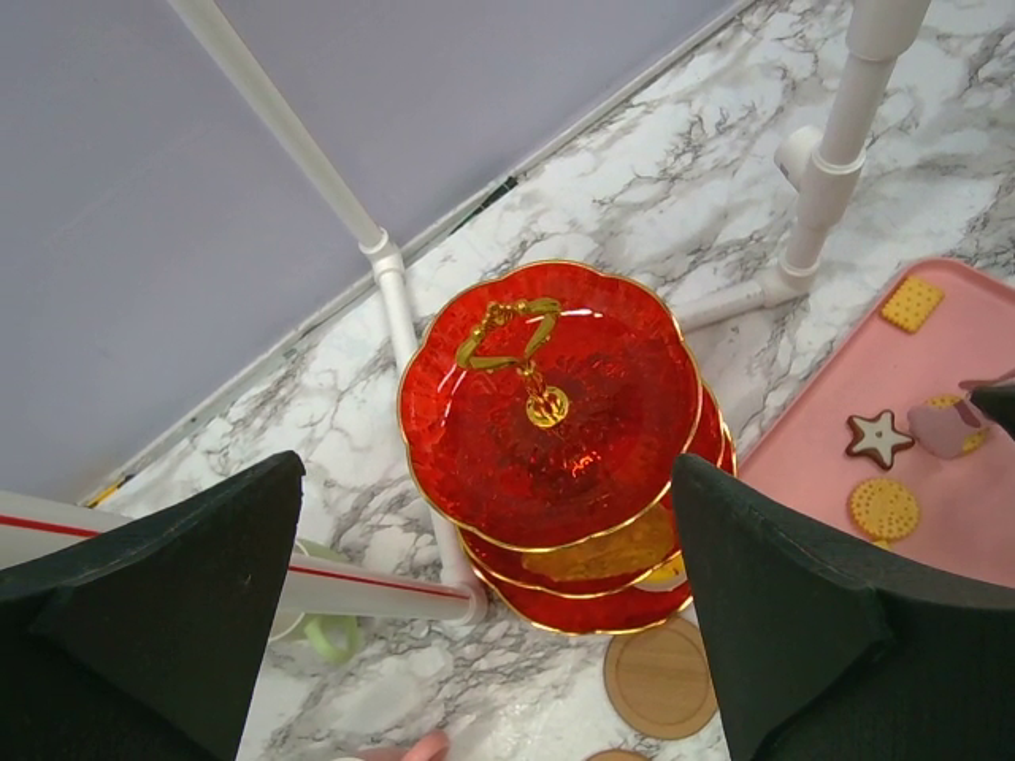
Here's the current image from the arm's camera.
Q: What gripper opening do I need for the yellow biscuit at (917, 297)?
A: The yellow biscuit at (917, 297) is roughly 3.4 centimeters across.
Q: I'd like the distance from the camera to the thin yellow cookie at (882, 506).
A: By my estimate, the thin yellow cookie at (882, 506) is 47.9 centimeters from the camera.
